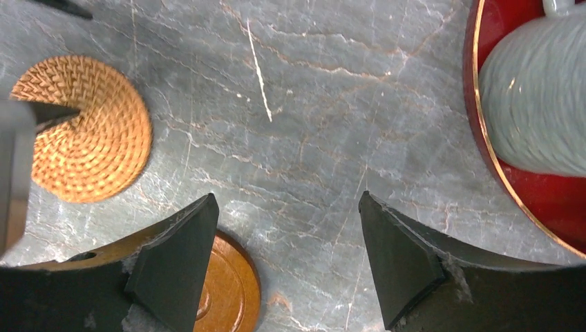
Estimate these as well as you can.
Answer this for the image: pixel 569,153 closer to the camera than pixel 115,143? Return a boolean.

true

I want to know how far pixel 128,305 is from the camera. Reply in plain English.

It's about 6.8 centimetres away.

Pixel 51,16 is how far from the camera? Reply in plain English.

Close to 19.9 centimetres.

